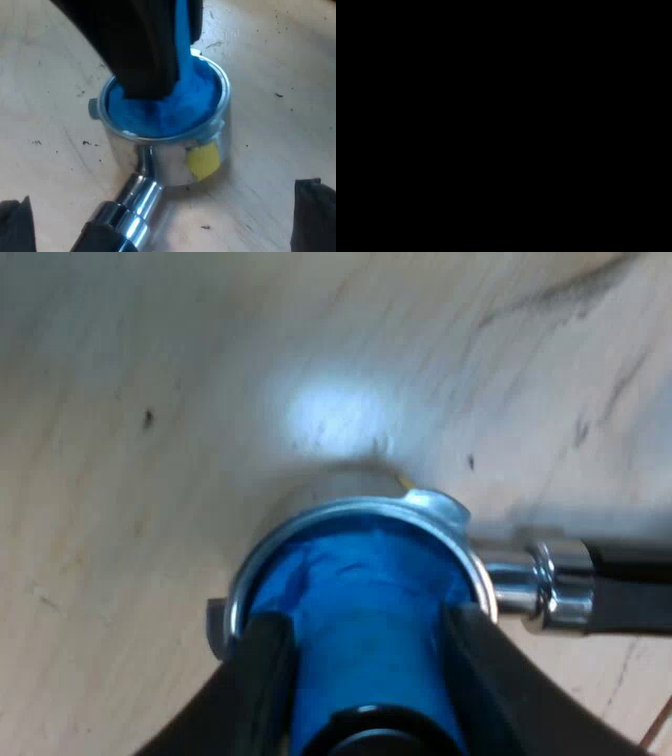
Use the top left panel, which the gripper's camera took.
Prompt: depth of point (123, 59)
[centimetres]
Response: 15.8 centimetres, roughly.

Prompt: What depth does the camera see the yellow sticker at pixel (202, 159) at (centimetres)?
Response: The yellow sticker at pixel (202, 159) sits about 19.0 centimetres away.

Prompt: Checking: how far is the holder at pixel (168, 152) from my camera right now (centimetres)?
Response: About 18.2 centimetres.

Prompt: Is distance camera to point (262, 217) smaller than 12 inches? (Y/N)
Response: Y

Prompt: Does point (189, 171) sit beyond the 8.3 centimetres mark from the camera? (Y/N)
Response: Y

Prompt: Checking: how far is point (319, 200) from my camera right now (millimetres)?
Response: Looks like 95 millimetres.

